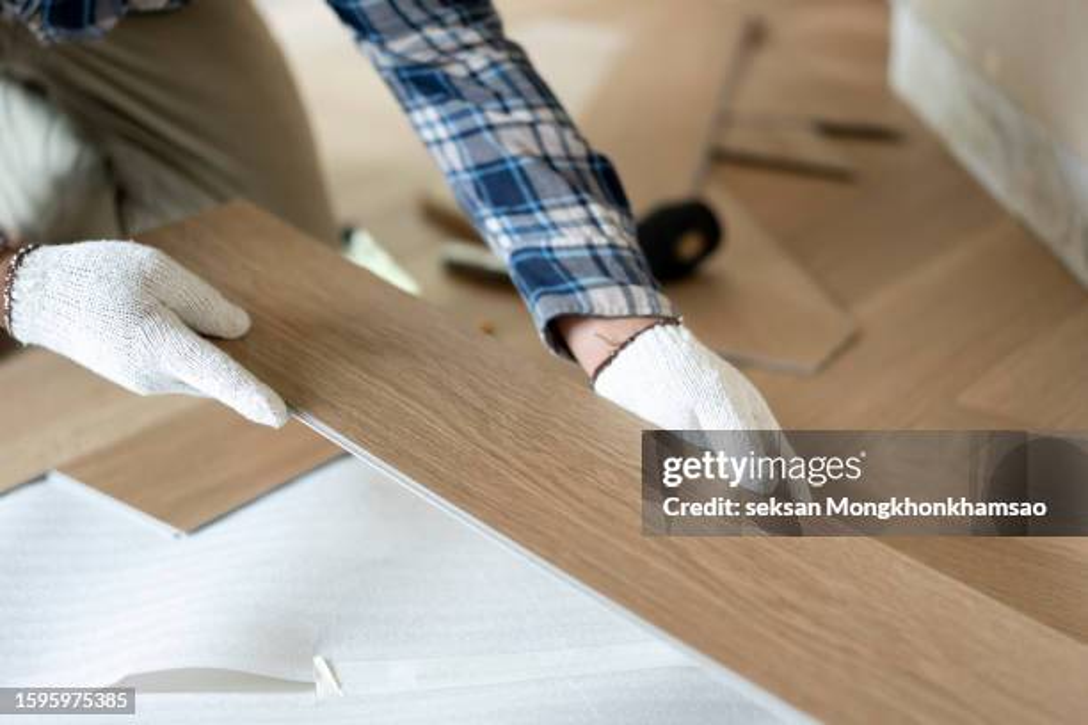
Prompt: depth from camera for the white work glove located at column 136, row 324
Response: 118.9 cm

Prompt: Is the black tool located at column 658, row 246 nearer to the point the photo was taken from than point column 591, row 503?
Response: no

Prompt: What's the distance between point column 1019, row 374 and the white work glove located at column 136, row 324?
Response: 71.5 cm

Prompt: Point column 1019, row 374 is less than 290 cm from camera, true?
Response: yes

